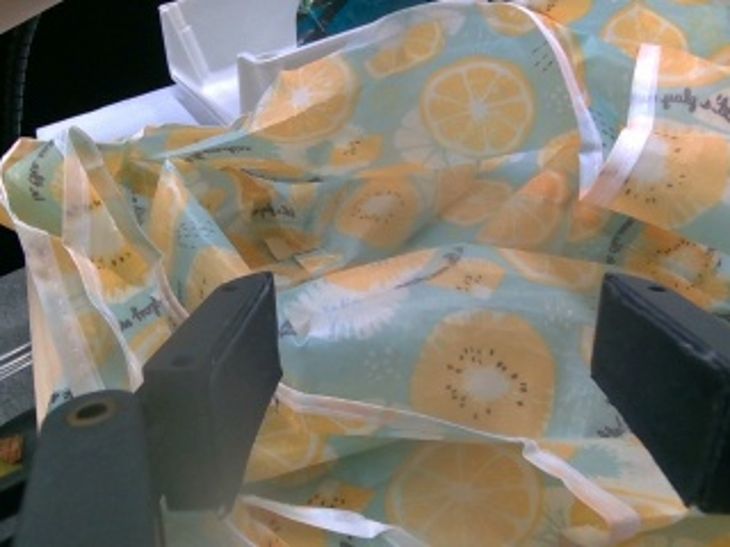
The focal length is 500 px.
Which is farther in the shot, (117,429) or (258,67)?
(258,67)

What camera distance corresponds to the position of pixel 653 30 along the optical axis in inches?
7.36

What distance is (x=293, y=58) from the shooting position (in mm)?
320

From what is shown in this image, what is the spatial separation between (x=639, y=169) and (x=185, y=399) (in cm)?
14.8

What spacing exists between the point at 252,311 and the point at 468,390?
96 mm

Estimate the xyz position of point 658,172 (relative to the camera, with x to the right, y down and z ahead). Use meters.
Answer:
(0.093, -0.032, 0.152)

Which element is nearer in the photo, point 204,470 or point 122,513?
point 122,513

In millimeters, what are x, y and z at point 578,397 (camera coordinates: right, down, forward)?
(70, 41, 159)

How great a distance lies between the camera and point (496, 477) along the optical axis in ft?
0.51

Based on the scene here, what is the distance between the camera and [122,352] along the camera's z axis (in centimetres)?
14.8

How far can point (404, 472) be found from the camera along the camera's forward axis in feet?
0.54

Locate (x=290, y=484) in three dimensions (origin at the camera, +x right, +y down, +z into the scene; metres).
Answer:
(-0.024, 0.070, 0.166)

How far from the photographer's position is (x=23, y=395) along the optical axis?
125.2cm

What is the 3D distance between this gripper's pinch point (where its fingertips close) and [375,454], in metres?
0.08

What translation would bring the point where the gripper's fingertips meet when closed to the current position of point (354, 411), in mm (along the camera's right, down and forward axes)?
(-18, 36, 42)

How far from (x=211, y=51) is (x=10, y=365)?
118.8 centimetres

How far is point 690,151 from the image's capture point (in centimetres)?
15.1

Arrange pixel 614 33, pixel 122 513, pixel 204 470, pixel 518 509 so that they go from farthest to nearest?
1. pixel 614 33
2. pixel 518 509
3. pixel 204 470
4. pixel 122 513

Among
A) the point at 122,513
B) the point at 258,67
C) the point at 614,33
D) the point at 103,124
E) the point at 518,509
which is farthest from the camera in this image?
the point at 103,124

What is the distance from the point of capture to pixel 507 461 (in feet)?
0.51

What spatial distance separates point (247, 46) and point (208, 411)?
22.81 inches

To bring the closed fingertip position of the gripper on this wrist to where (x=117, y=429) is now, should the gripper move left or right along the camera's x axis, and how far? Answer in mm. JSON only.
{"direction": "left", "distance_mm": 44}

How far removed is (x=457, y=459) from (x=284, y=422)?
57 millimetres

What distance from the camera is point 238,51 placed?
564 mm

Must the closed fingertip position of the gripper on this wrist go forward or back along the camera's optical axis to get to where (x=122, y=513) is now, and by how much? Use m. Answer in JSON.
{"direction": "back", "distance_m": 0.063}

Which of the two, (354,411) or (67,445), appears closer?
(67,445)

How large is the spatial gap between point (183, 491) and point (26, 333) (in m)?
1.62
